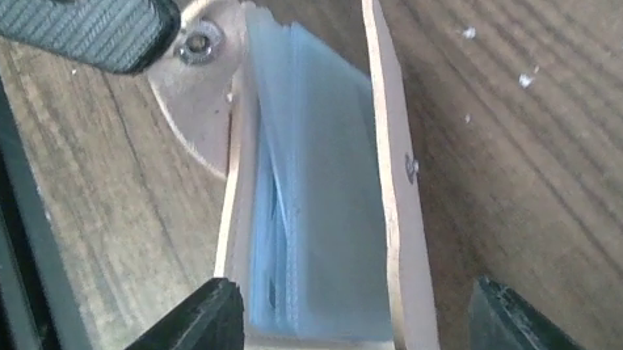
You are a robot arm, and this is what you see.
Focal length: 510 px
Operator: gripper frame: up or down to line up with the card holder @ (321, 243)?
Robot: down
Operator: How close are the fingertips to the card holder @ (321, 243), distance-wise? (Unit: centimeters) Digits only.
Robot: 5.2
